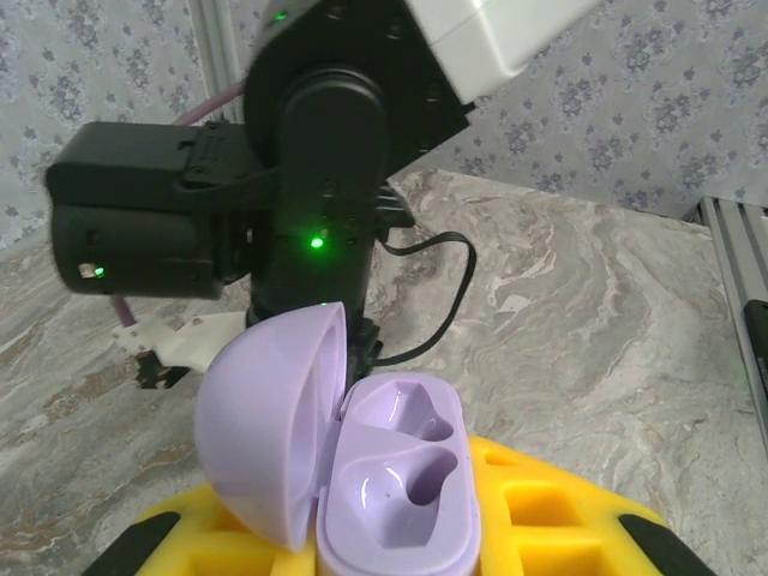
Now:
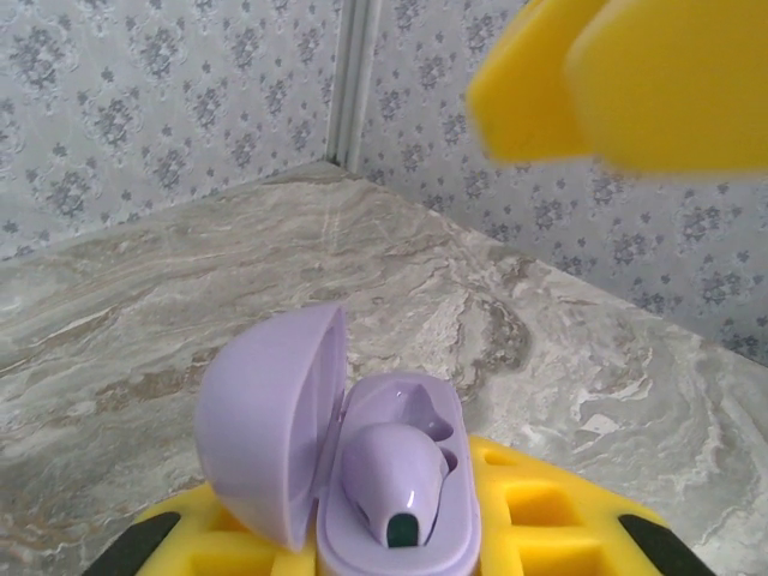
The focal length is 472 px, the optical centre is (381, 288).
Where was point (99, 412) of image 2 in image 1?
[52, 421]
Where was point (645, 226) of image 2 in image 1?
[528, 112]
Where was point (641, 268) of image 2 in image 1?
[535, 153]
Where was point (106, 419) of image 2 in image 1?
[61, 425]
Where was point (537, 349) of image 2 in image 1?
[450, 253]
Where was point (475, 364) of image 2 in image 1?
[396, 281]
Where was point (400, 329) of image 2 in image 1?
hidden
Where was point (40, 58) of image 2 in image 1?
out of view
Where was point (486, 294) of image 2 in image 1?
hidden
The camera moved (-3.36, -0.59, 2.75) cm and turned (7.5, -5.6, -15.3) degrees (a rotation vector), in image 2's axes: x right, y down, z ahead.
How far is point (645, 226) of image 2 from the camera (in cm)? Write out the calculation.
In image 1: (528, 112)
Lens distortion: small
Corrected for the turn = (528, 112) rotated by (-7.5, 5.6, 15.3) degrees = (608, 224)
Parallax in x = 608 − 645 = -37 px
Pixels from centre = 608 − 381 = 227 px
Depth = (focal length × move right − pixels from centre × move ahead) / parallax = (472 × (-3.36) − 227 × 2.75) / (-37) = (-1585.92 − 624.25) / (-37) = -2210.17 / (-37) = 59.7 cm
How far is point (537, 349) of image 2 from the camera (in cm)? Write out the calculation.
In image 1: (450, 253)
Lens distortion: small
Corrected for the turn = (450, 253) rotated by (-7.5, 5.6, 15.3) degrees = (496, 340)
Parallax in x = 496 − 537 = -41 px
Pixels from centre = 496 − 381 = 115 px
Depth = (focal length × move right − pixels from centre × move ahead) / parallax = (472 × (-3.36) − 115 × 2.75) / (-41) = (-1585.92 − 316.25) / (-41) = -1902.17 / (-41) = 46.4 cm
